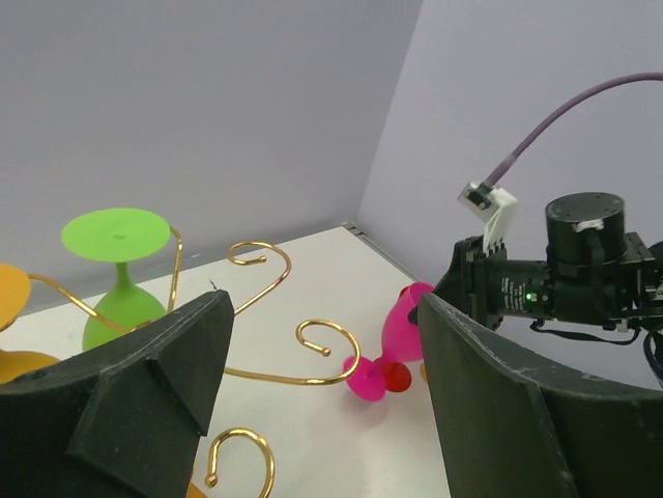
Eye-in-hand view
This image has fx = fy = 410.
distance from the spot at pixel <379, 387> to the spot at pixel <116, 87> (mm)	566
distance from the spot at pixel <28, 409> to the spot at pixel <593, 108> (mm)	833
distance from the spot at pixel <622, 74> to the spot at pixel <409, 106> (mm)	415
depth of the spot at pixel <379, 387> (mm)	582
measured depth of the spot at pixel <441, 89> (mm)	871
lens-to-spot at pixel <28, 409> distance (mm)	52
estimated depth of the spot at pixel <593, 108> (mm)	681
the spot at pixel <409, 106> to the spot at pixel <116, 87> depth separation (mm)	372
